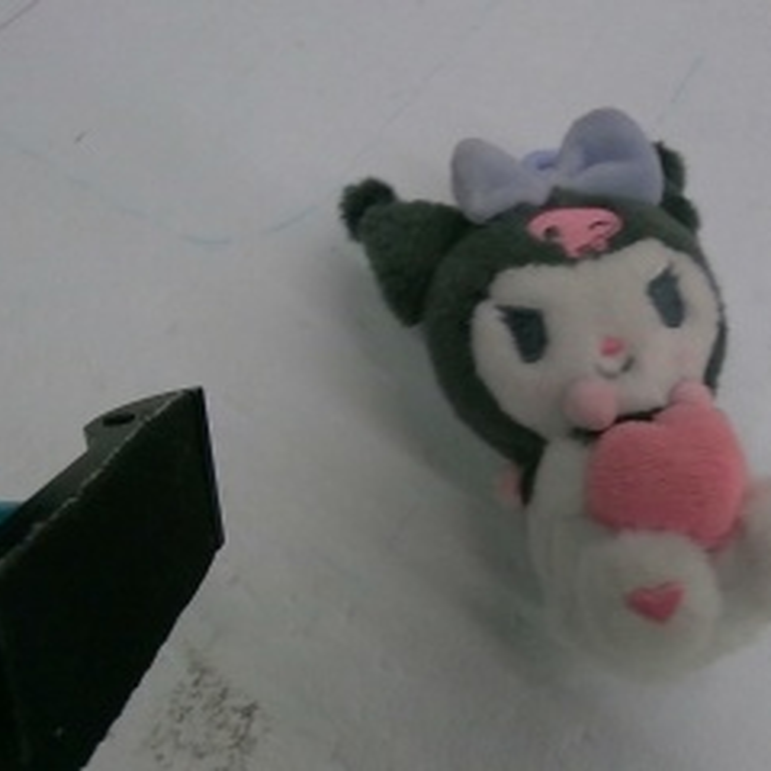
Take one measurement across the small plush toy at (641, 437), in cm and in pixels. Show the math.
Real span ≈ 11.4 cm
Endpoints: (486, 142), (748, 640)
Span in the image = sqrt((748 - 486)^2 + (640 - 142)^2) = 563 px
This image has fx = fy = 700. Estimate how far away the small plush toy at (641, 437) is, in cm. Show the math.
Distance from the camera = focal length * real span / span in the image = 700 * 11.4 / 563 = 14.2 cm
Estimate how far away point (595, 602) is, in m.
0.125
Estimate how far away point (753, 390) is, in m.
0.185
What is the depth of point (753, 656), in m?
0.157
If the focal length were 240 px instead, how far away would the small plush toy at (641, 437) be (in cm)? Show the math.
Distance from the camera = focal length * real span / span in the image = 240 * 11.4 / 563 = 4.9 cm
